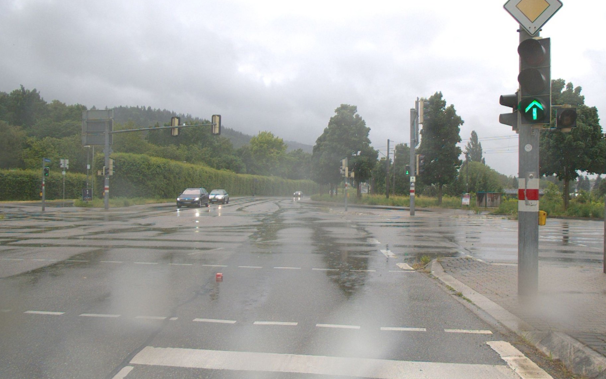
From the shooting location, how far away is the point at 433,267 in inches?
389

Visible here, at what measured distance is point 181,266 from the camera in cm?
990

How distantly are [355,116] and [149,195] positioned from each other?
21146 mm

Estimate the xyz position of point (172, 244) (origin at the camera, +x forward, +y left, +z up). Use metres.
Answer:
(13.89, 3.37, -1.36)

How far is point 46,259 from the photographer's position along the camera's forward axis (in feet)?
36.2

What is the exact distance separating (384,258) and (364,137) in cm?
4184

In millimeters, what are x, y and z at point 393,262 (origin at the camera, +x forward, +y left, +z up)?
(10694, -1813, -1394)

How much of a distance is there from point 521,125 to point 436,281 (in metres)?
2.68

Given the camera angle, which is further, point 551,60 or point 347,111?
point 347,111

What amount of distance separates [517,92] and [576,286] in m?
3.01

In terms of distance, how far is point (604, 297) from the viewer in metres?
7.38

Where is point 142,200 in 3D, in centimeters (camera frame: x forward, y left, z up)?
(4364, 1304, -88)

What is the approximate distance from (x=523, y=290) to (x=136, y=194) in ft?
150

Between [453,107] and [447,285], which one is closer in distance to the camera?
[447,285]

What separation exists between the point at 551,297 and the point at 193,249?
799 cm

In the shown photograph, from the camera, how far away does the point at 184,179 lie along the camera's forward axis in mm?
58958

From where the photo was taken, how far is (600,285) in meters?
8.36

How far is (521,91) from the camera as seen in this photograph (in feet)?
25.0

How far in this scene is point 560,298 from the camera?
7.22 m

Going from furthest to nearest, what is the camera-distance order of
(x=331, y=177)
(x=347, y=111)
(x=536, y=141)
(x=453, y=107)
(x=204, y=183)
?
(x=204, y=183)
(x=331, y=177)
(x=347, y=111)
(x=453, y=107)
(x=536, y=141)

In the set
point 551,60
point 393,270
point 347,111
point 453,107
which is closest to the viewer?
point 551,60

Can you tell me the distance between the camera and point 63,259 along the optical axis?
11.1 meters

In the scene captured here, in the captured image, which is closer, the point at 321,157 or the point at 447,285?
the point at 447,285
